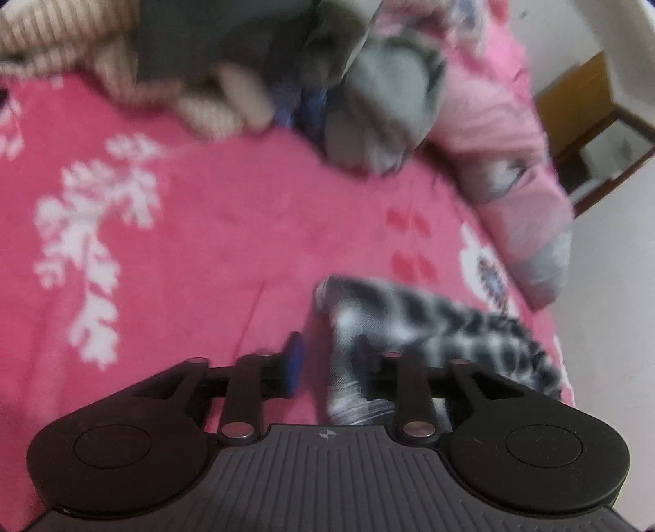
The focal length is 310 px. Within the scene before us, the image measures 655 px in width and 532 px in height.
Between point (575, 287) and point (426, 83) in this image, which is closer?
point (426, 83)

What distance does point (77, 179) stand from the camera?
0.129 meters

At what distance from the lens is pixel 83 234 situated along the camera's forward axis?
0.401 ft

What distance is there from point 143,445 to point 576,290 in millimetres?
2056

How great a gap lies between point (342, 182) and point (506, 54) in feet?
2.194

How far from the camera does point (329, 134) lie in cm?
33.3

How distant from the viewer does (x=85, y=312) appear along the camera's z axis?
4.29 inches

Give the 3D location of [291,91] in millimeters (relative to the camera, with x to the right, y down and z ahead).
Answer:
(-38, -179, 270)

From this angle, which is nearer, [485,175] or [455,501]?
[455,501]

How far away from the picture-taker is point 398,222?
38.9cm

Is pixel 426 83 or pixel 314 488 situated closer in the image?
pixel 314 488

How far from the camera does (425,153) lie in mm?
633

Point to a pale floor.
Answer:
[606, 327]

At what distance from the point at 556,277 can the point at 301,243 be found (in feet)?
2.199

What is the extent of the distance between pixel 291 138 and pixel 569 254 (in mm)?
711

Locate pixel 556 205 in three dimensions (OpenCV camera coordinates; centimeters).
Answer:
(53.4, -15.1, 56.5)

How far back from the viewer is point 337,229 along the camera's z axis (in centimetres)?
28.7

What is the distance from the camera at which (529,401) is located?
0.061 metres

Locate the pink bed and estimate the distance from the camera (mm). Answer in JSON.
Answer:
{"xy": [205, 246], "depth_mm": 177}
